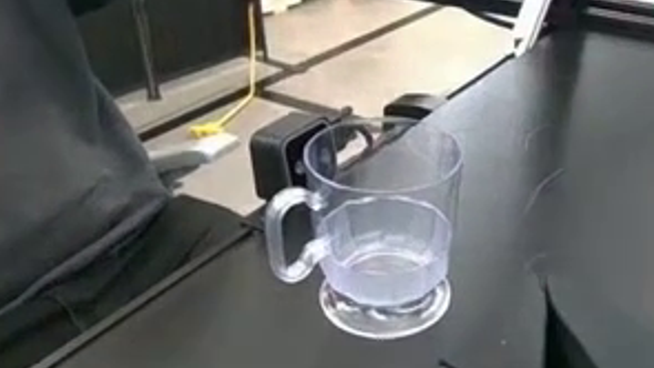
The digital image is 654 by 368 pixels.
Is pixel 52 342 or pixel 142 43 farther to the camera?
pixel 142 43

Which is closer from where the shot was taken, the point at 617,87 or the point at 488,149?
the point at 488,149

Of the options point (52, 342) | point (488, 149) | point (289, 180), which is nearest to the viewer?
point (289, 180)

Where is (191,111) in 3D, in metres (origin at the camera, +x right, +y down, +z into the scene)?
(-0.449, -0.249, 2.605)

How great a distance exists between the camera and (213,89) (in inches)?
108.59

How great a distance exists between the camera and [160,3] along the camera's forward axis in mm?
2664

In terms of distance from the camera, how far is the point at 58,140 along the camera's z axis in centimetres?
77.5

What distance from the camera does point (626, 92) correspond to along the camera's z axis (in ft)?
1.89

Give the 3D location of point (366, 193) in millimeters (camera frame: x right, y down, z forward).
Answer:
(18, 4, 311)

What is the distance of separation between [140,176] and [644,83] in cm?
57.2

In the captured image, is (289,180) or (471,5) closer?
(289,180)

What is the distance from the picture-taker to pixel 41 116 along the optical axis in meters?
0.76

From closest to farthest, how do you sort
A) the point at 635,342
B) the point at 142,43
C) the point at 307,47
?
the point at 635,342 → the point at 142,43 → the point at 307,47

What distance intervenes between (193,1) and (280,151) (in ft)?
8.06

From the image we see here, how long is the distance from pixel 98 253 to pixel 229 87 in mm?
2006

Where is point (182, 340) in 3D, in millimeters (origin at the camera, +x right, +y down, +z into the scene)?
(-67, 75, 363)

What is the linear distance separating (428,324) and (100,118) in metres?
0.58

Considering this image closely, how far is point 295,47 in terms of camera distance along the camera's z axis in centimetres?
308.8

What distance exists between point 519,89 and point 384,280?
31.5cm

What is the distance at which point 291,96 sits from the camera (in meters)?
2.66

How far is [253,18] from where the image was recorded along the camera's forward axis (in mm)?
2992

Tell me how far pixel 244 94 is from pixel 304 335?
2.41m

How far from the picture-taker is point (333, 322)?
14.26 inches
